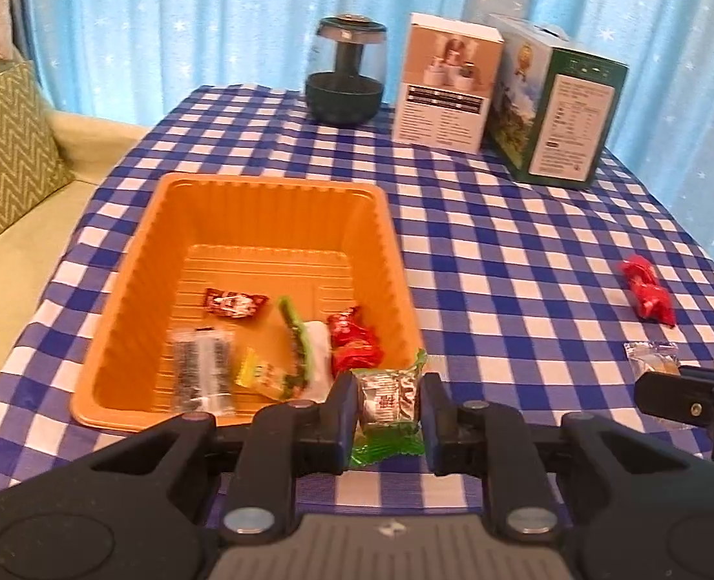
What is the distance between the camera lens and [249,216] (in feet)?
1.479

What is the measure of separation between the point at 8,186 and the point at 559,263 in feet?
3.855

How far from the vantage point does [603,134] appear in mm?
595

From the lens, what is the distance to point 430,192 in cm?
58.7

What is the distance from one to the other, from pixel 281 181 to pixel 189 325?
0.160 metres

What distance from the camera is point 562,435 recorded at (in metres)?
0.091

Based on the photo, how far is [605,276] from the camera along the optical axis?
50.1cm

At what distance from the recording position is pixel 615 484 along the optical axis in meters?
0.064

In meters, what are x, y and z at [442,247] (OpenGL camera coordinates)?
(0.090, 0.045, -0.505)

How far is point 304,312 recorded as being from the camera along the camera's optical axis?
16.19 inches

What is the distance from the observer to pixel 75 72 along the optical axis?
1132mm

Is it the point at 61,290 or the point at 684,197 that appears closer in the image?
the point at 61,290

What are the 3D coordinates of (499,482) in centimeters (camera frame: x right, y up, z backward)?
(2.2, -3.1, -7.0)

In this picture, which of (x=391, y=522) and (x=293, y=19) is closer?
(x=391, y=522)

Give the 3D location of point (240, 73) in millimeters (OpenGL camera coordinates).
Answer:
(-282, 503, -1033)

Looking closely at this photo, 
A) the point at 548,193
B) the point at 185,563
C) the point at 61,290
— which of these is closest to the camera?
the point at 185,563

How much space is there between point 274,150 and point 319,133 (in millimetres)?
95

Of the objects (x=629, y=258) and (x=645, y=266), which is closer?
(x=645, y=266)

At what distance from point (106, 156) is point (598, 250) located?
1.128 metres

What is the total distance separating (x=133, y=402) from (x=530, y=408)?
0.963 feet

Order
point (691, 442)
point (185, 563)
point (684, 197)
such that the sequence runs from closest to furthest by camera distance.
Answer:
point (185, 563) → point (691, 442) → point (684, 197)

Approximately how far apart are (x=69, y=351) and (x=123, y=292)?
0.293ft

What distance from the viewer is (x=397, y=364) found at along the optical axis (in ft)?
1.043
